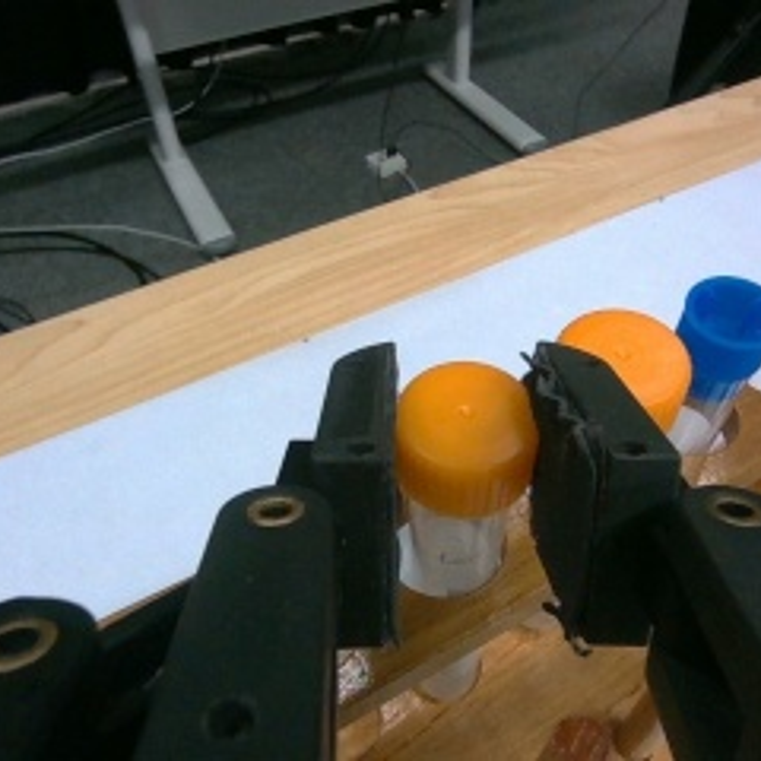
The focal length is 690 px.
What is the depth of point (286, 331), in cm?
32.4
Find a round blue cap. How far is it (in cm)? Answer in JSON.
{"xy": [734, 321], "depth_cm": 11.8}
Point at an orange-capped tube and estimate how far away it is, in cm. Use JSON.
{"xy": [626, 337], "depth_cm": 9.2}
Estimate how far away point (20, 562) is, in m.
0.22
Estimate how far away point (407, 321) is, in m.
0.30
